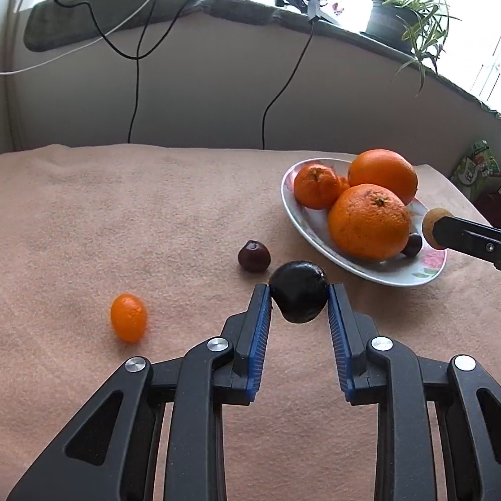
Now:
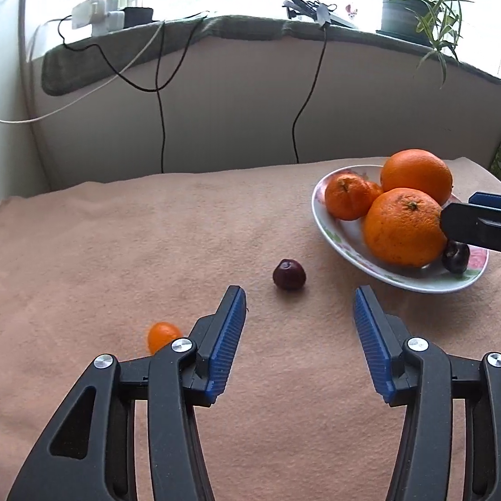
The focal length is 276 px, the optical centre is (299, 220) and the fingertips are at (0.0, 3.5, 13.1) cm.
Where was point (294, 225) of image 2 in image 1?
[260, 209]
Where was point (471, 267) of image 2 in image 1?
[428, 266]
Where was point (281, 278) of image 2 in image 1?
[246, 258]
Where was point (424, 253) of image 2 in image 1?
[387, 247]
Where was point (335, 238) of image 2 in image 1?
[302, 225]
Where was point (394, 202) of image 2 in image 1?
[362, 197]
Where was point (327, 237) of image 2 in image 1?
[295, 223]
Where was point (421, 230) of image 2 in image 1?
[386, 225]
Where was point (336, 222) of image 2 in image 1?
[302, 209]
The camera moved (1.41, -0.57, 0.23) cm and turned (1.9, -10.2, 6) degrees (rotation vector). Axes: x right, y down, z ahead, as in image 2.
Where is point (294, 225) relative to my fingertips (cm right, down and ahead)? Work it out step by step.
In image 1: (260, 209)
Lens distortion: small
With the camera's turn undone = (260, 209) rotated by (-1.9, 10.2, -6) degrees = (309, 220)
Disparity in x = 309 − 294 = 15 px
Pixels from centre = 309 − 299 = 10 px
Depth = (focal length × move right − pixels from centre × move ahead) ÷ disparity = (276 × 1.41 − 10 × 0.23) ÷ 15 = (389.16 − 2.3) ÷ 15 = 386.86 ÷ 15 = 25.8 cm
Right of the camera = (x − centre x) × depth ÷ focal length = (294 − 299) × 25.8 ÷ 276 = -0.5 cm
Down from the camera = (y − centre y) × depth ÷ focal length = (225 − 220) × 25.8 ÷ 276 = 0.5 cm
From the fingertips = (right, down, depth) − fingertips = (-0.5, 0.5, 25.8) − (0.0, 3.5, 13.1) = (-0.5, -3.0, 12.7) cm
Between the fingers? no
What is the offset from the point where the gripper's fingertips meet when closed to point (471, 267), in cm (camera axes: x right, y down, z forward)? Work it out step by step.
In image 1: (428, 266)
Lens distortion: too large to triangulate
Estimated depth ≈ 20.4 cm
Right of the camera ≈ 14.9 cm
Down from the camera ≈ 4.1 cm
From the fingertips = (right, down, depth) − fingertips = (14.9, 4.1, 20.4) − (0.0, 3.5, 13.1) = (14.9, 0.6, 7.3) cm
Between the fingers? no
